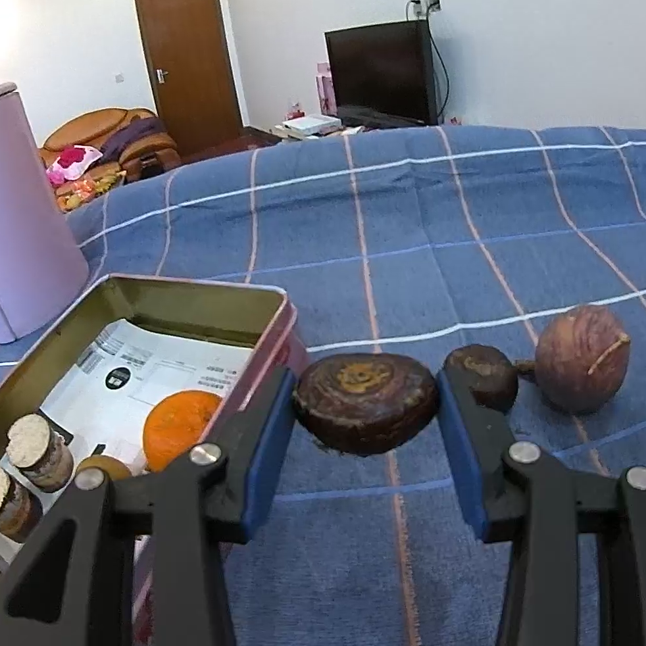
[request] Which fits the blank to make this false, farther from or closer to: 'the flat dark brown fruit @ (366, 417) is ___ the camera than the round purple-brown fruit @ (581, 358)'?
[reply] Farther from.
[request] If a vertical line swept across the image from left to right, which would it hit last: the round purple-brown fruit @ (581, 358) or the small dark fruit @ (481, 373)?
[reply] The round purple-brown fruit.
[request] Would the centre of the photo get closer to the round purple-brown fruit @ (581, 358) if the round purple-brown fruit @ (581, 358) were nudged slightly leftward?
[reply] Yes.
